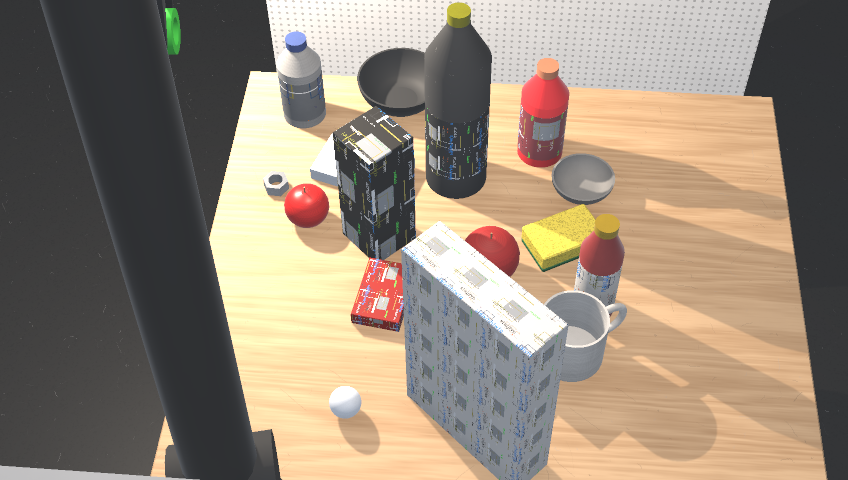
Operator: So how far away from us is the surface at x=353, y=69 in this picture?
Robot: The distance from the camera to the surface at x=353, y=69 is 2.10 meters.
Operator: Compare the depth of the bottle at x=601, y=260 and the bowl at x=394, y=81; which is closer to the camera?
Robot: In this photo, of the bottle at x=601, y=260 and the bowl at x=394, y=81, the one closer to the camera is the bottle.
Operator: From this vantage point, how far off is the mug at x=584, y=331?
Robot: The range from the camera to the mug at x=584, y=331 is 1.53 meters.
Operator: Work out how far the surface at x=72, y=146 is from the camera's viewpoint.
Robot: The surface at x=72, y=146 appears at a camera distance of 2.84 meters.
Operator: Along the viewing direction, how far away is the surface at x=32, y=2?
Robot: The scene depth at the surface at x=32, y=2 is 3.17 meters.
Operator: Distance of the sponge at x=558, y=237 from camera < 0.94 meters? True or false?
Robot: false
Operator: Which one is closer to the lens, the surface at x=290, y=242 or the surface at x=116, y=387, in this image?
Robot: Between the surface at x=290, y=242 and the surface at x=116, y=387, the one more in the foreground is the surface at x=290, y=242.
